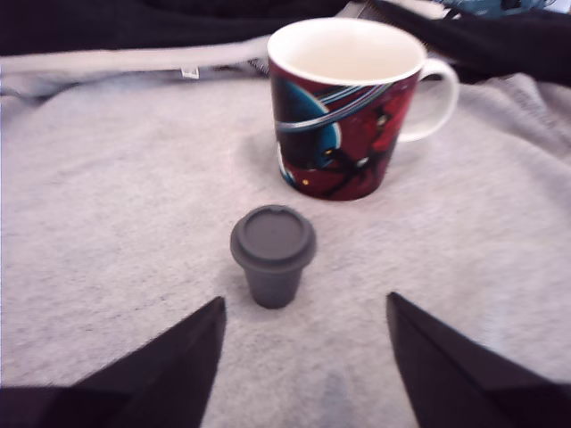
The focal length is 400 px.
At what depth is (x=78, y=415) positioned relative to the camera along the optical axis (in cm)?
6.1

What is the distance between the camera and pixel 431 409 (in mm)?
99

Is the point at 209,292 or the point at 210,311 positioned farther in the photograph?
the point at 209,292

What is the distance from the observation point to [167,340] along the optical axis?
10.0cm

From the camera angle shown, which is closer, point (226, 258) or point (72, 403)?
point (72, 403)

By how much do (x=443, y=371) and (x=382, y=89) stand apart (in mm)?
141

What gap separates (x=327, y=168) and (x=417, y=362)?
0.468ft

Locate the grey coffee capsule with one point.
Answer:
(274, 254)

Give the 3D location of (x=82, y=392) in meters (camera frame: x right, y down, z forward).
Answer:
(-0.032, 0.028, 0.062)

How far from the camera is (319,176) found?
0.238m

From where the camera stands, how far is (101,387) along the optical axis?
8.0cm

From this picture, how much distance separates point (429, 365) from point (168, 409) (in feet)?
0.203

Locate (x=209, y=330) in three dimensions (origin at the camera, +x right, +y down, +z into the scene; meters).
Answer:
(-0.022, 0.033, 0.113)

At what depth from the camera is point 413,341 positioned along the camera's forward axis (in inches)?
4.19

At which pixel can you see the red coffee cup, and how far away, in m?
[343, 107], 0.200 m

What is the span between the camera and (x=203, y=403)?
11.1cm

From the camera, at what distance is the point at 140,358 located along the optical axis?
9.2 centimetres

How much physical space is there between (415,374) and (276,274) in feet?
0.234

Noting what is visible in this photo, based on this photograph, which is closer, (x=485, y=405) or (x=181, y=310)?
(x=485, y=405)
